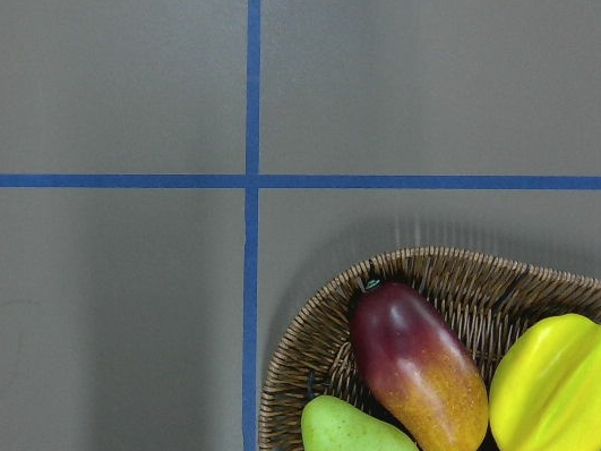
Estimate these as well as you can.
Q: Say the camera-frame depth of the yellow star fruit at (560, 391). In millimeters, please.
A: It's about 326 millimeters away.
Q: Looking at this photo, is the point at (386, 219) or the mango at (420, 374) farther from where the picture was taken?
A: the point at (386, 219)
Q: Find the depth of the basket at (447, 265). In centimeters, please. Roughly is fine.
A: 36 centimeters, roughly.
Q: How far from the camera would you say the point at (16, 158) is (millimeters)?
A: The point at (16, 158) sits about 383 millimeters away.
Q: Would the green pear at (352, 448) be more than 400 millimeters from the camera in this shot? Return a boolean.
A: False
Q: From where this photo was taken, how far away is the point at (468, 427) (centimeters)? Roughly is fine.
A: 33 centimeters from the camera.
